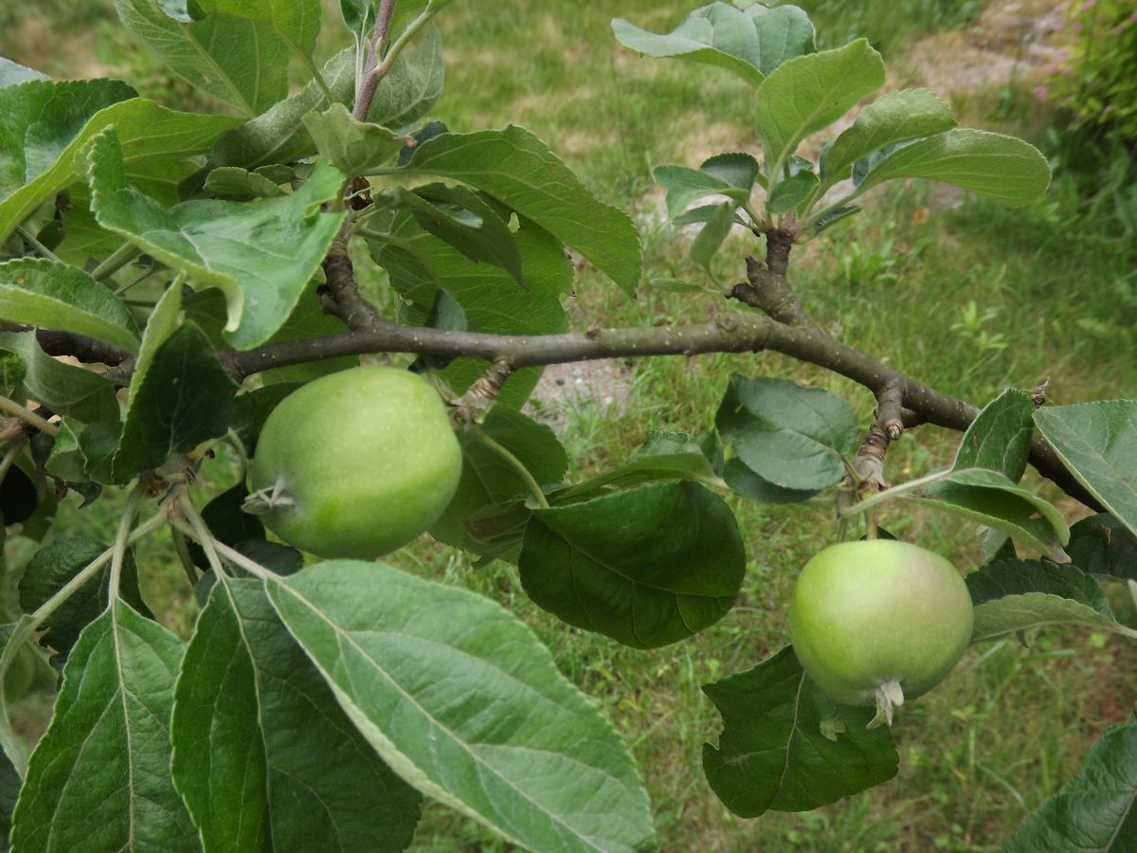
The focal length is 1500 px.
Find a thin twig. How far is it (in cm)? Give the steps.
Pixel: (121, 540)
Edges: (110, 605), (138, 481)
Size in the image = sqrt((138 - 110)^2 + (605 - 481)^2) = 127 px
True size ≈ 2.9 cm
Distance from the camera = focal length * true size / size in the image = 1500 * 2.9 / 127 = 34.3 cm
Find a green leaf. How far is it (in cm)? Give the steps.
Pixel: (226, 240)
Edges: (95, 194), (315, 269)
Size in the image = sqrt((315 - 95)^2 + (269 - 194)^2) = 232 px
True size ≈ 4.8 cm
Distance from the camera = focal length * true size / size in the image = 1500 * 4.8 / 232 = 31.0 cm
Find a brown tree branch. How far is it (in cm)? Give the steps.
Pixel: (652, 346)
Edges: (228, 353), (1095, 502)
Size in the image = sqrt((1095 - 228)^2 + (502 - 353)^2) = 880 px
True size ≈ 22.1 cm
Distance from the camera = focal length * true size / size in the image = 1500 * 22.1 / 880 = 37.7 cm
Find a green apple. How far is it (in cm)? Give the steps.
Pixel: (356, 462)
Edges: (262, 514), (447, 419)
Size in the image = sqrt((447 - 262)^2 + (514 - 419)^2) = 208 px
True size ≈ 4.5 cm
Distance from the camera = focal length * true size / size in the image = 1500 * 4.5 / 208 = 32.5 cm
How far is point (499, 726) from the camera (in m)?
0.304
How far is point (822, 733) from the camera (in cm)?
40.1
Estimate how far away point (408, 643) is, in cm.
31.5
